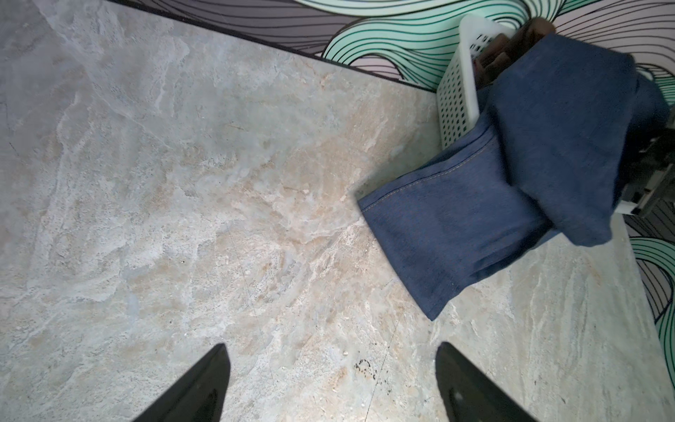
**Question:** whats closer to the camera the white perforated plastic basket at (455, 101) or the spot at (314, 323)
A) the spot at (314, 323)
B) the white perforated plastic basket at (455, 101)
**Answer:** A

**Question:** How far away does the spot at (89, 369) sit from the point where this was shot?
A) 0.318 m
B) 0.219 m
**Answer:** B

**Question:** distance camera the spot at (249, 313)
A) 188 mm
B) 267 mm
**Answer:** B

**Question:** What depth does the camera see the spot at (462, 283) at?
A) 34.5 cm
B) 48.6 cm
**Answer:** A

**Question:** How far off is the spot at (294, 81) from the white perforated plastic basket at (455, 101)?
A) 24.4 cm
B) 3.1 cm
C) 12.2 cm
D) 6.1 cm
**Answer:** A

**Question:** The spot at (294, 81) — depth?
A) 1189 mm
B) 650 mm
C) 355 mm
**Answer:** C

